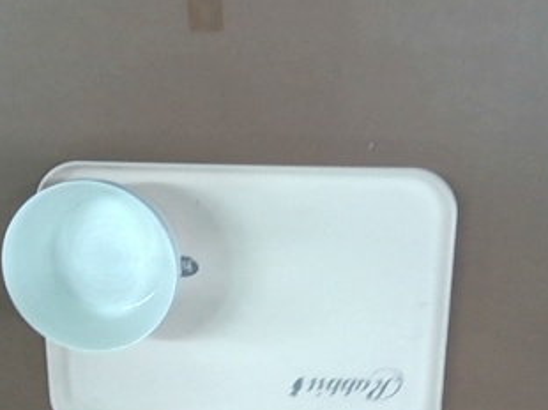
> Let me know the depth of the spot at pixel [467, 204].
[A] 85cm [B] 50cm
[B]
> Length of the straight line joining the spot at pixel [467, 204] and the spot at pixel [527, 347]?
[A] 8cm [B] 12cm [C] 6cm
[B]
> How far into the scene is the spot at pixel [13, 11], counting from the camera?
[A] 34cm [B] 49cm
[B]
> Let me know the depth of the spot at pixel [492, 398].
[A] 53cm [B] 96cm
[A]
